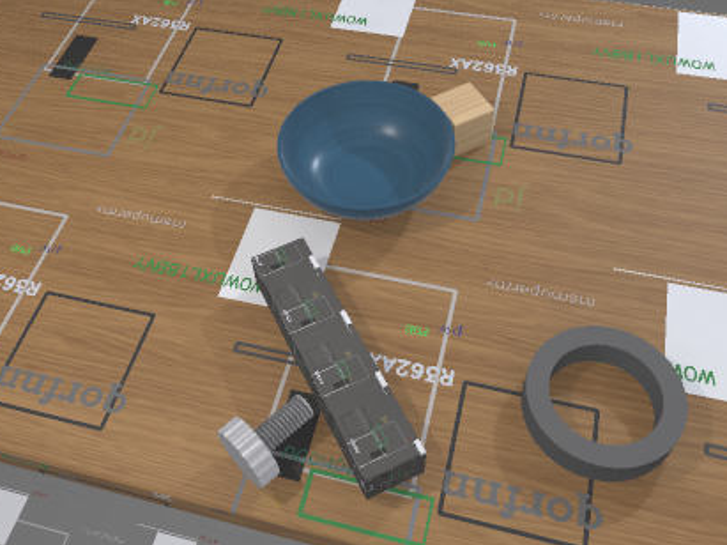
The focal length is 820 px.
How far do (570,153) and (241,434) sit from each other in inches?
15.37

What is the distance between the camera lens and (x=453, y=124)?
2.292ft

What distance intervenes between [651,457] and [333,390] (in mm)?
212

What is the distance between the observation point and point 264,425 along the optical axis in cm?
55.5

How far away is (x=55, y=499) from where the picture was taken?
1502mm

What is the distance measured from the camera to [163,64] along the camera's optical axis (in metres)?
0.812

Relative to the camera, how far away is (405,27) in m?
0.835

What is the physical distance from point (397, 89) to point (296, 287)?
0.715ft

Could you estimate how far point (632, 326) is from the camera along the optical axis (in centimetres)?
62.8

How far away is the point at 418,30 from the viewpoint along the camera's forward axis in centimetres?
83.2

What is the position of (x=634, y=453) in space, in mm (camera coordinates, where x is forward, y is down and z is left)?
(545, 118, -176)

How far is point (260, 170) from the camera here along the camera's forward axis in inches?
28.61

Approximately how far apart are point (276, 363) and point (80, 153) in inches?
11.63

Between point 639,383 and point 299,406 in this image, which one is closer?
point 299,406

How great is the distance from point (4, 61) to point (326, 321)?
48.2 cm

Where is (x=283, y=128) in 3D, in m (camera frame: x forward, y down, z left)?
(0.690, -0.122, 0.068)

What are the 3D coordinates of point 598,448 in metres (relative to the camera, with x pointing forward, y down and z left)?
(0.547, 0.115, -0.154)

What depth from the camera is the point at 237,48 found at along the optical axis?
0.823 metres

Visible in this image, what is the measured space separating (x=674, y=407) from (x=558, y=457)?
0.085m
